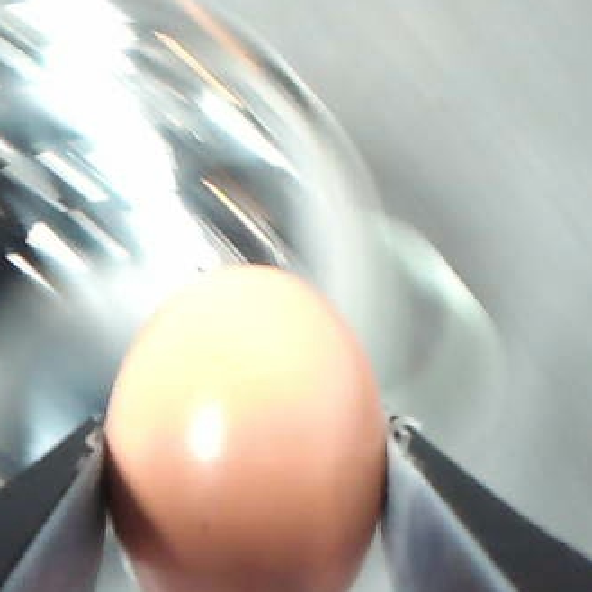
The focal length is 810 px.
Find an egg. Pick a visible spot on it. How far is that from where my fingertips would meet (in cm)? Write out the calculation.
Where the fingertips would meet: at (254, 438), depth: about 13.4 cm
Egg: at (247, 420), depth: about 10.6 cm
Forward = object depth - fingertip depth = 10.6 - 13.4 = -2.8 cm
Right of the fingertips: about -0.1 cm
Down from the fingertips: about -0.8 cm
Straight-line distance = sqrt(forward^2 + right^2 + down^2) = sqrt((-2.8)^2 + (-0.1)^2 + (-0.8)^2) = 2.9 cm
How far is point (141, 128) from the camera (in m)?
0.311
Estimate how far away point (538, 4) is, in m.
0.470
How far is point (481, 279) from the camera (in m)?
0.392
